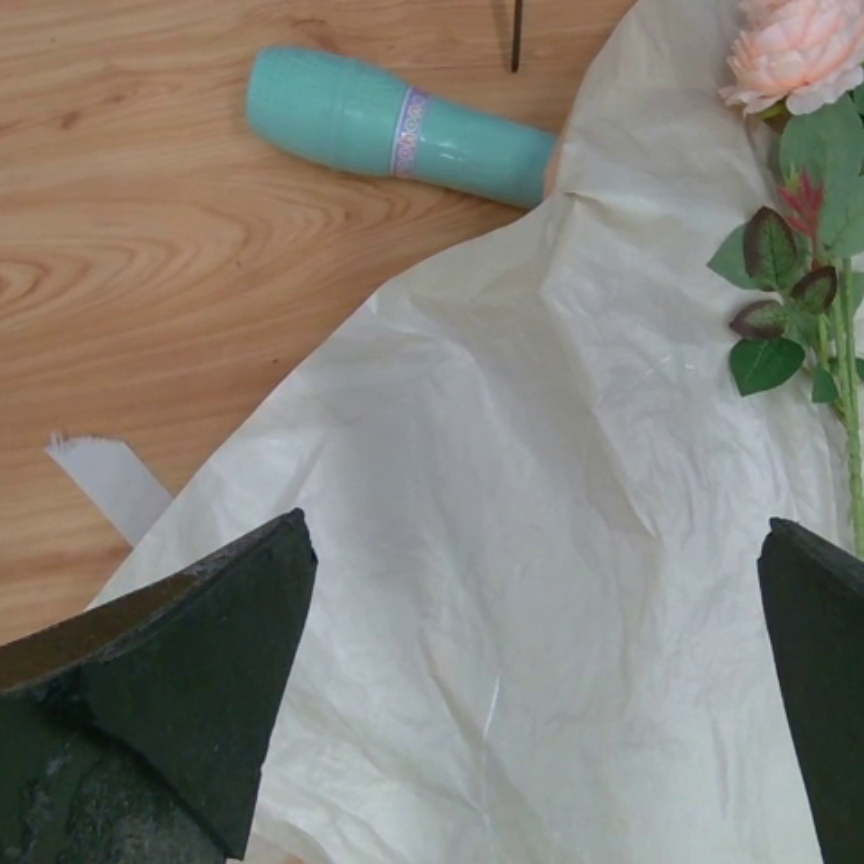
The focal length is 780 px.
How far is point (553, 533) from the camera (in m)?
0.320
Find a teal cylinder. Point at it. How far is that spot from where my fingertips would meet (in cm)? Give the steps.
Where the fingertips would meet: pixel (536, 528), depth ≈ 14.9 cm
Teal cylinder: pixel (335, 108), depth ≈ 31.0 cm
Ahead = object depth - fingertip depth = 31.0 - 14.9 = 16.1 cm
Right of the fingertips ≈ -8.2 cm
Down from the fingertips ≈ -14.9 cm
Total distance = √(ahead² + right² + down²) = √(16.1² + (-8.2)² + (-14.9)²) = 23.4 cm
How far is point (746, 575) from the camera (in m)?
0.351
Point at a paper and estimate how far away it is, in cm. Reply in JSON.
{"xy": [521, 450], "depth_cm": 30.9}
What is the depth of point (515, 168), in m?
0.325
